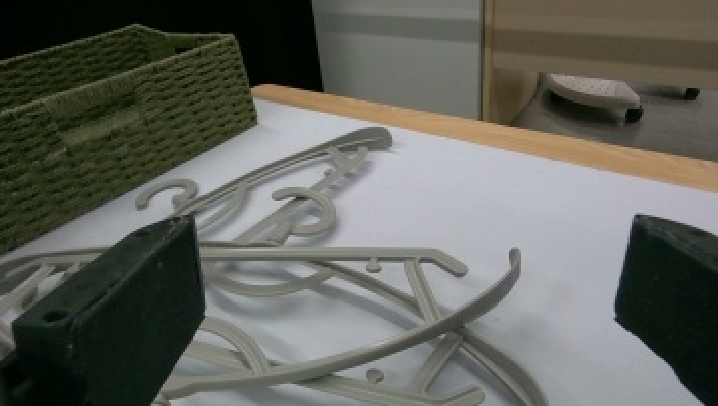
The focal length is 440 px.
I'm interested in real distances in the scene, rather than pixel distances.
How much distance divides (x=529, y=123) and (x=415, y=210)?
1.559 meters

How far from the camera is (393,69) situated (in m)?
1.685

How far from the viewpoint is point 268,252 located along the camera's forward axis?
1.139ft

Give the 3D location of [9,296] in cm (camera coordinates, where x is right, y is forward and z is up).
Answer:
(-27.6, 34.9, -7.4)

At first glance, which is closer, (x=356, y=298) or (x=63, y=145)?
(x=356, y=298)

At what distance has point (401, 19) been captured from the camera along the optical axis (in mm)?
1562

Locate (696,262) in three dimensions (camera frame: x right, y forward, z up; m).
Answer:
(0.057, 0.072, -0.010)

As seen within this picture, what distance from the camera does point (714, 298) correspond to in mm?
69

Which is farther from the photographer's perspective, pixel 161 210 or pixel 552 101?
pixel 552 101

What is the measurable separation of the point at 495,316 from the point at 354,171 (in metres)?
0.231

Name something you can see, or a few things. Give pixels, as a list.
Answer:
- hangers (346,256)

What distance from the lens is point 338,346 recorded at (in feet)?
0.940

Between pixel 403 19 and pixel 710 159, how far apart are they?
1136 mm

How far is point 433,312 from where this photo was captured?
0.933 ft

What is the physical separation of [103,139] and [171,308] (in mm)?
459

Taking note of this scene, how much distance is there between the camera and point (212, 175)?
503 mm

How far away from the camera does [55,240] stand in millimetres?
434

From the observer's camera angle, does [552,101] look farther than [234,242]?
Yes
